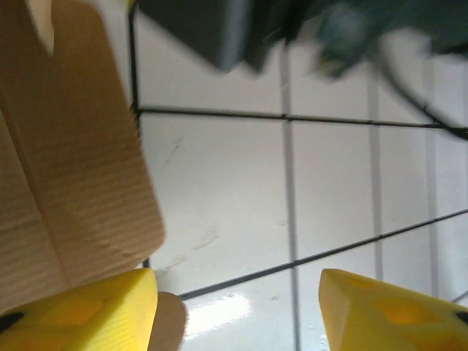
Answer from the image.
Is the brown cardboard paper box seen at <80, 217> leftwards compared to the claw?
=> yes
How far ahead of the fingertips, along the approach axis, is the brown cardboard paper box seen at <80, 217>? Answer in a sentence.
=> The brown cardboard paper box seen at <80, 217> is 3.9 centimeters ahead.
